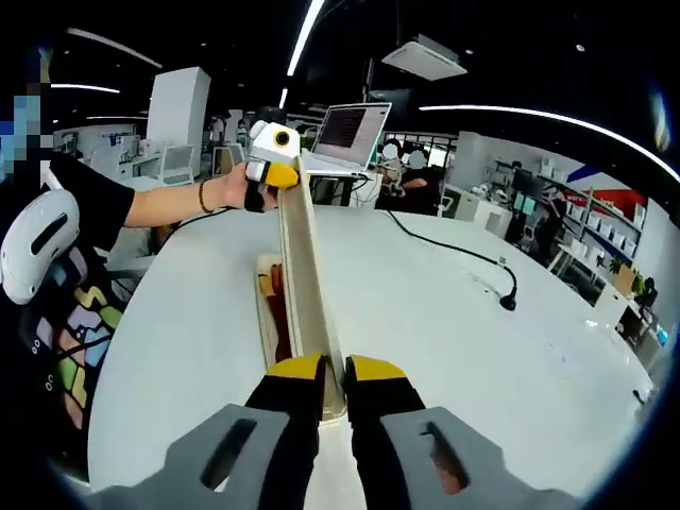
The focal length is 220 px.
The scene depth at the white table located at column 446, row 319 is 11 inches.
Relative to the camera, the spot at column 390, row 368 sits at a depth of 4 inches.
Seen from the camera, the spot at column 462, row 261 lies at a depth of 19 inches.
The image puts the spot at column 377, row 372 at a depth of 3 inches.
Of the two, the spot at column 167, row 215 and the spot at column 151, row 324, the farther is the spot at column 167, row 215.
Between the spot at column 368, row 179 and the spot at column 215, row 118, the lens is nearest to the spot at column 368, row 179.
